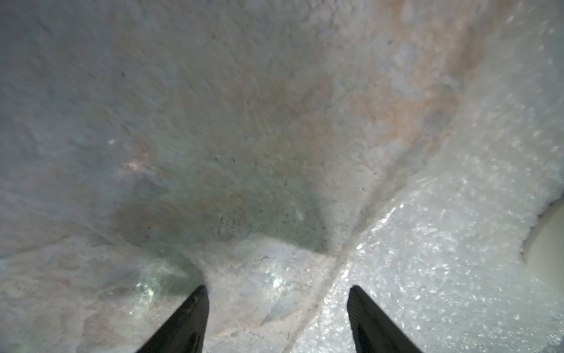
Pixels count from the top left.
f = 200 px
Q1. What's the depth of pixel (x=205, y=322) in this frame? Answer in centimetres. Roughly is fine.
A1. 9 cm

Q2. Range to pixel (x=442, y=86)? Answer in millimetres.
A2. 88 mm

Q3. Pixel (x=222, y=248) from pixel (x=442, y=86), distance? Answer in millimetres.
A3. 121 mm

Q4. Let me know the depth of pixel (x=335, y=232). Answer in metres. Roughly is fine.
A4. 0.10 m

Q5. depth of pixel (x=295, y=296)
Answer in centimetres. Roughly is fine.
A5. 12 cm

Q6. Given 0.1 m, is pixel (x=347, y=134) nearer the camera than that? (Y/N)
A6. Y

